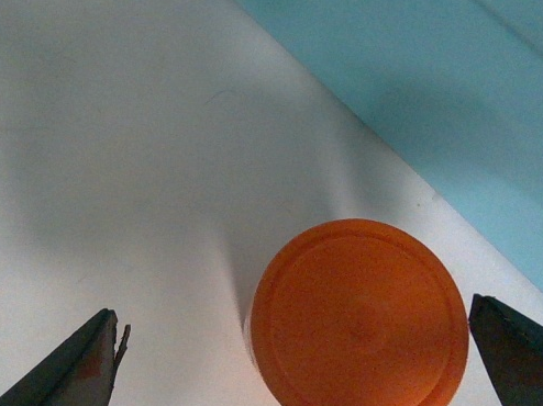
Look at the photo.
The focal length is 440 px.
Find the distance between point x=358, y=167 and the camera. Roughly is fine.
19 centimeters
Find the distance between point x=329, y=198 and the camera. Roughly is fine.
18 centimeters
Find the distance between point x=521, y=148 and the camera. Roughly is fine.
14 centimeters
Find the distance between point x=466, y=189 and the camera. Roughly is fine.
17 centimeters
Find the distance between point x=199, y=172 and the camera. Roughly is fine.
18 centimeters
Find the distance between point x=163, y=136 and the camera. Roughly is fine.
18 centimeters
If I'm looking through this camera, how far away is point x=76, y=388? Roughly is fine.
8 centimeters
